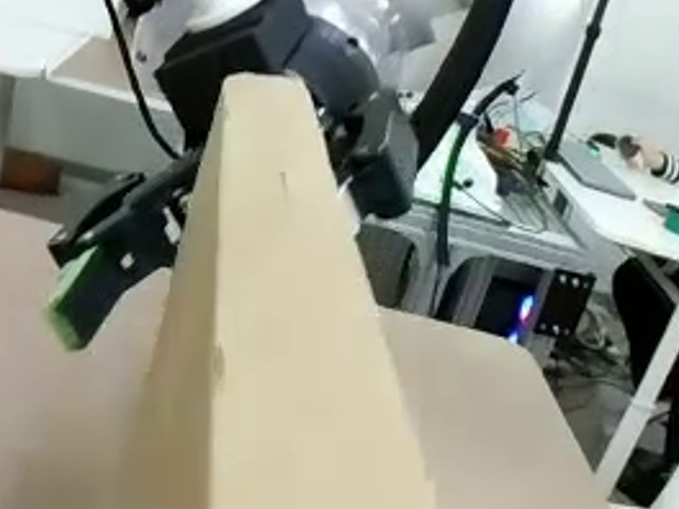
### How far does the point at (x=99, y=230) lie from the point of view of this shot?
36.1 cm

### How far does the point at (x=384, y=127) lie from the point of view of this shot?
35.5 cm

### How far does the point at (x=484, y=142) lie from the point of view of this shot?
208.8 cm

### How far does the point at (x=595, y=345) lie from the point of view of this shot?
292.3 cm

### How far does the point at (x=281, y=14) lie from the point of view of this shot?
38.4 cm

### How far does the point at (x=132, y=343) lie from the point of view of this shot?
65.5 cm

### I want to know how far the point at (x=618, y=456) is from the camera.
201.4 cm

